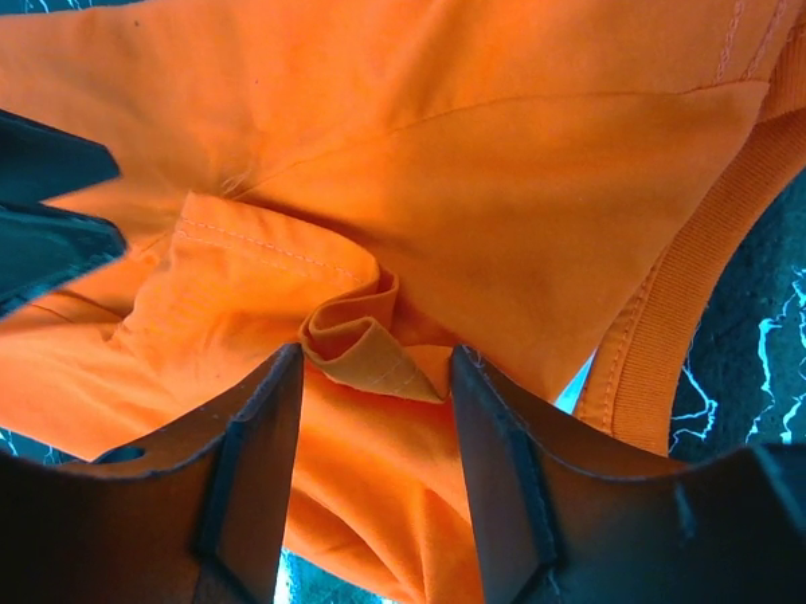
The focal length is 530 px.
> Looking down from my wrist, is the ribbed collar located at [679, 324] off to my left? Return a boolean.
False
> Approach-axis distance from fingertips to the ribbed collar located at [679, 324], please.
About 0.008 meters
